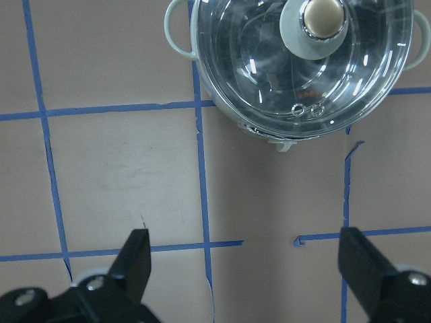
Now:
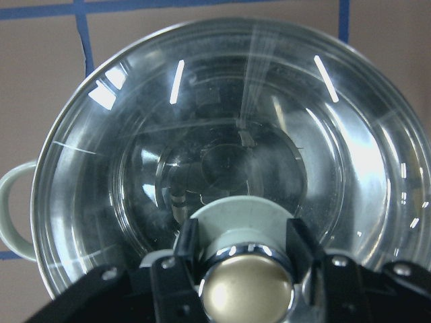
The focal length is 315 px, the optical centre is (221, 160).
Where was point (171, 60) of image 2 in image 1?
out of view
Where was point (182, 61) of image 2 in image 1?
out of view
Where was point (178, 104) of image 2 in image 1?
out of view
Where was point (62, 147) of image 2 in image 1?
out of view
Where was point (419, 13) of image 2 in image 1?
out of view
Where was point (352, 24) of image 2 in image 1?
out of view
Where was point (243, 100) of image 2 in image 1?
out of view
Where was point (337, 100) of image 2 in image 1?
out of view
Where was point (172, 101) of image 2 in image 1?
out of view
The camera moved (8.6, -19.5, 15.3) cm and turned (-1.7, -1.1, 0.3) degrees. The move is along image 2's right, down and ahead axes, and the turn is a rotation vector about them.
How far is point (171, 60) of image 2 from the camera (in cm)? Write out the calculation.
Match in image 1: out of view, so can't triangulate
Depth ≈ 19.4 cm
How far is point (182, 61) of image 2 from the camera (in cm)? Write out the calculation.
Match in image 1: out of view, so can't triangulate
Depth ≈ 19.6 cm
